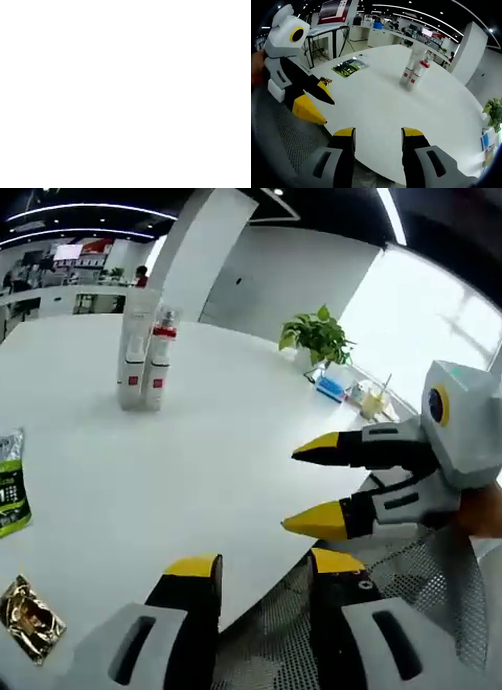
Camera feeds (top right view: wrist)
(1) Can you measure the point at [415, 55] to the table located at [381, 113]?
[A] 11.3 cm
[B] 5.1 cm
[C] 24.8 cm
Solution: [C]
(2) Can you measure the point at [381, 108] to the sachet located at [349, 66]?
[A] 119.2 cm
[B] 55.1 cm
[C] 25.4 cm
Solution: [C]
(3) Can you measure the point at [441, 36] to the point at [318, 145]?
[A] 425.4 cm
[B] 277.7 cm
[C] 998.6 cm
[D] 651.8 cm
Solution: [D]
